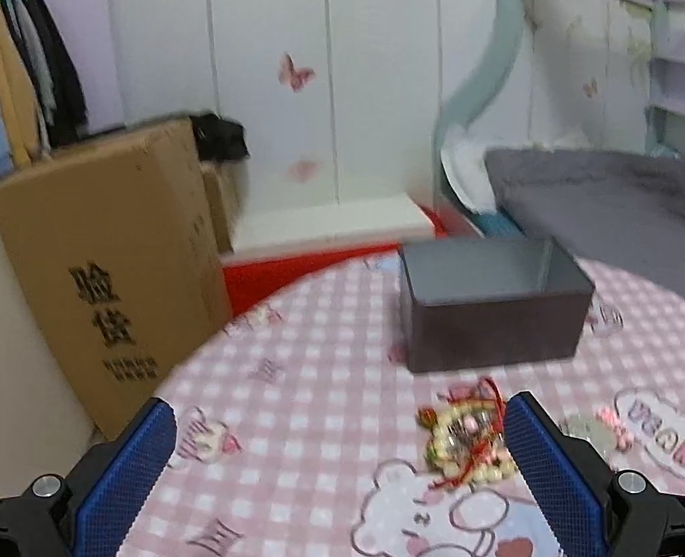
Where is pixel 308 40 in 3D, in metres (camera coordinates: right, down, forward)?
(-0.113, -0.789, 1.204)

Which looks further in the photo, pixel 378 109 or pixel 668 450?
pixel 378 109

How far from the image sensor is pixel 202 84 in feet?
4.011

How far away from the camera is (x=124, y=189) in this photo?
2.238ft

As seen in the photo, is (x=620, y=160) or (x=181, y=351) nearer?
(x=181, y=351)

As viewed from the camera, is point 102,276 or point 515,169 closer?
point 102,276

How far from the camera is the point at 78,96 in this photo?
101.9 cm

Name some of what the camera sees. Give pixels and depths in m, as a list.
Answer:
- open grey box (494,305): 0.262 m

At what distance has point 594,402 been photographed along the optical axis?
0.248 m

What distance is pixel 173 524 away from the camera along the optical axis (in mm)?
194

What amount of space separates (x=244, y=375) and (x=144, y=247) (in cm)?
56.5

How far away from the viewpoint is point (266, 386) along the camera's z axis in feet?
0.964

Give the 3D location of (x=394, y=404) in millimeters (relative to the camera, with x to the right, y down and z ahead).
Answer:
(36, 86, 273)

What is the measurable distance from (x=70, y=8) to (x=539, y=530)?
5.327 ft

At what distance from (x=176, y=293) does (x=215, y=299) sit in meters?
0.189

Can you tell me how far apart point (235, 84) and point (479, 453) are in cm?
134.6

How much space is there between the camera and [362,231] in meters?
1.254

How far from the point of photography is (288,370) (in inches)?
12.18
